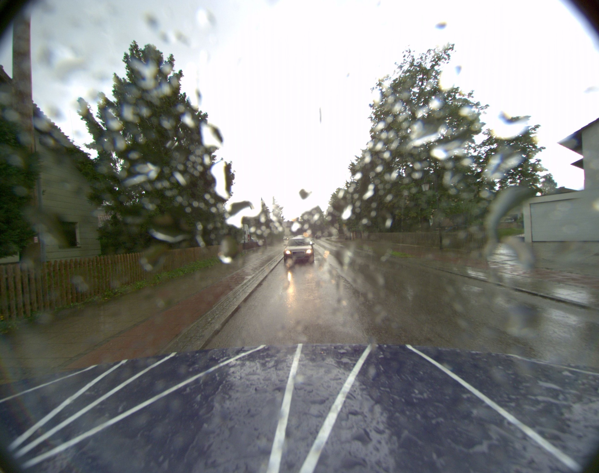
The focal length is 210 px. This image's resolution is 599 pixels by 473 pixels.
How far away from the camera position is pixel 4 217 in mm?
3548

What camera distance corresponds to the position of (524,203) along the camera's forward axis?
12.3m

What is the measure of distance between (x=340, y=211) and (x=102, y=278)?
128 ft

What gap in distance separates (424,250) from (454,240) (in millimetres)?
2938

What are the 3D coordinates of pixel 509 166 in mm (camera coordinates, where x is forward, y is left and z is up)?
(13932, -13814, 4773)

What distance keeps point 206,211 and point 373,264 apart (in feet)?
28.4

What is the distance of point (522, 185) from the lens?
1408 cm

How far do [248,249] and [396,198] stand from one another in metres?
14.2

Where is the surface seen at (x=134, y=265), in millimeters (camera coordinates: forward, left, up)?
(6347, 5003, -809)

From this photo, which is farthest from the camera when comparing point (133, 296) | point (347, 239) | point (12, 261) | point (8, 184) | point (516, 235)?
point (347, 239)

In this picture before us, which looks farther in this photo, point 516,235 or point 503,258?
point 516,235

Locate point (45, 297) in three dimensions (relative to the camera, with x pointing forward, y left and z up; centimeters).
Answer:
(411, 499, -115)

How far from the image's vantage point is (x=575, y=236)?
35.6 feet

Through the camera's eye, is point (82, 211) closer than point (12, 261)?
No

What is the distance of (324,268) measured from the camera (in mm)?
10118

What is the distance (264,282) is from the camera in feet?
24.7

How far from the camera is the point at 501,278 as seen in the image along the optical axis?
6478 mm

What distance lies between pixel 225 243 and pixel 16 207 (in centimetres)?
1118

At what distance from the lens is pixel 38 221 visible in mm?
4251

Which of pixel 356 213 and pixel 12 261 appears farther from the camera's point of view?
pixel 356 213

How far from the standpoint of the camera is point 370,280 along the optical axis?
23.6 feet

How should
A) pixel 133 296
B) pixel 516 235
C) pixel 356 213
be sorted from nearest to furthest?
pixel 133 296 < pixel 516 235 < pixel 356 213

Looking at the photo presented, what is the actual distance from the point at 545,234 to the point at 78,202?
2408 centimetres
